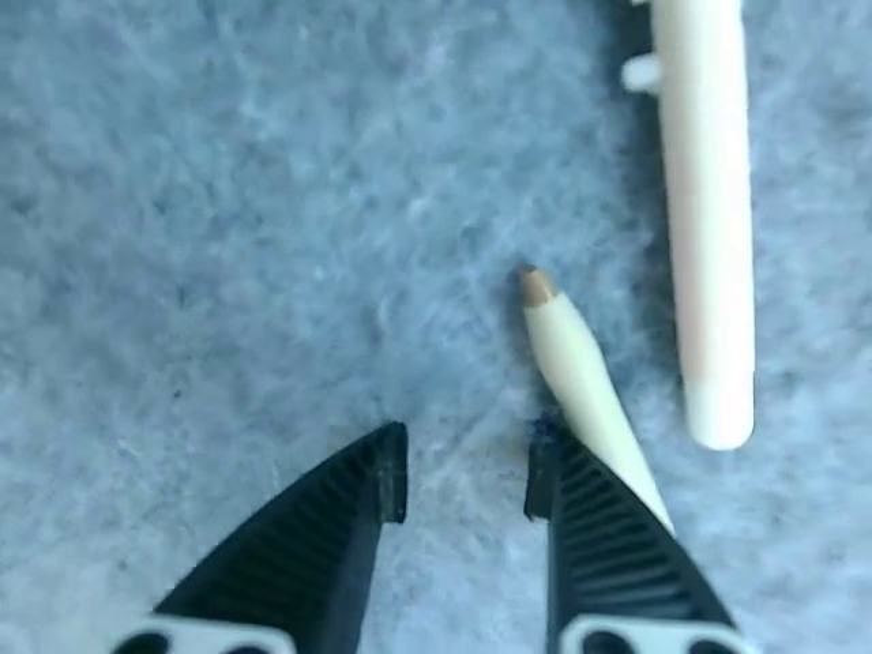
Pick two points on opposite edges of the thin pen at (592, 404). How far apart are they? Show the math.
Actual size: about 1.0 cm
Opposite edges: (565, 418), (615, 393)
Apparent size = sqrt((615 - 565)^2 + (418 - 393)^2) = 56 px
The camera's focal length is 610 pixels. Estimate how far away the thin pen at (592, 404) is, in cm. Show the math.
Distance = focal length * actual size / apparent size = 610 * 1.0 / 56 = 10.9 cm
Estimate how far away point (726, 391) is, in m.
0.11
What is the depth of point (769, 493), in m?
0.13
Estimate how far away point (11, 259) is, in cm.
10.7
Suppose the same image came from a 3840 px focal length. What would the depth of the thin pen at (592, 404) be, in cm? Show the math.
Distance = focal length * actual size / apparent size = 3840 * 1.0 / 56 = 68.6 cm
